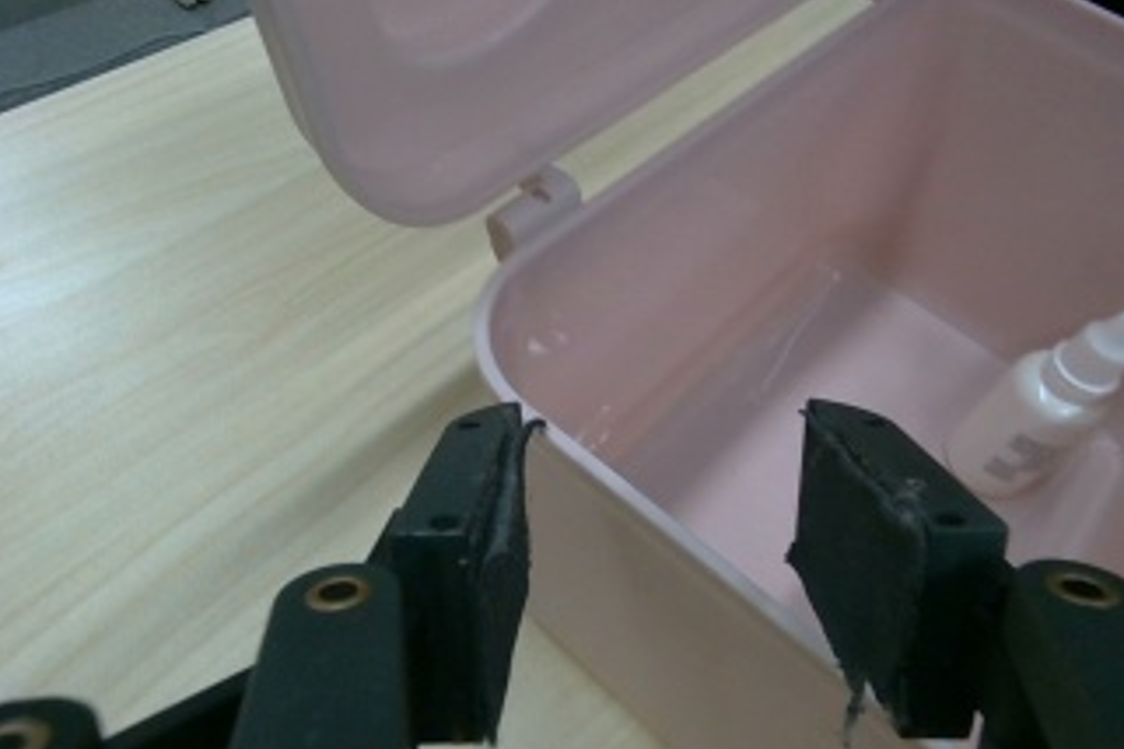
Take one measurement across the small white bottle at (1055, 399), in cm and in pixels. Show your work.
Actual span ≈ 2.8 cm
Endpoints: (1018, 365), (1088, 429)
Span in pixels = sqrt((1088 - 1018)^2 + (429 - 365)^2) = 95 px
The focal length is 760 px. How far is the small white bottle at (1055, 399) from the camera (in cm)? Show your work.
Distance = focal length * actual span / span in pixels = 760 * 2.8 / 95 = 22.4 cm
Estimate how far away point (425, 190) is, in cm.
14.0
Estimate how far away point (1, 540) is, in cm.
23.4
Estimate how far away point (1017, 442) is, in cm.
24.7
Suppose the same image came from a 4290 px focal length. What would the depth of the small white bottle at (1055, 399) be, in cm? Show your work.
Distance = focal length * actual span / span in pixels = 4290 * 2.8 / 95 = 126.4 cm
